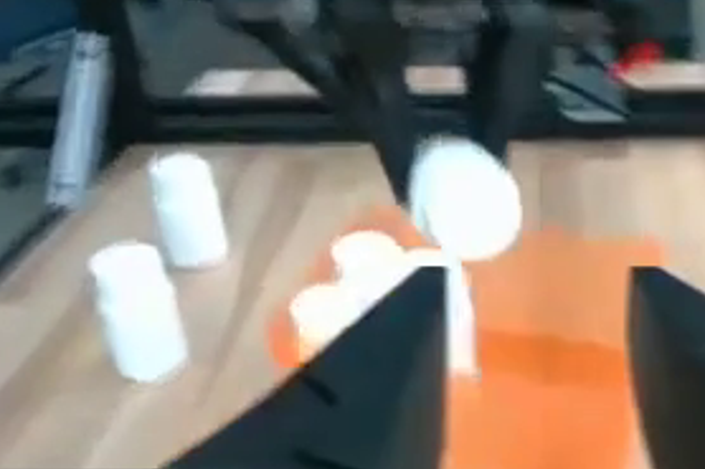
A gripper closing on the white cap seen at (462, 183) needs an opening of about 4.3 centimetres.
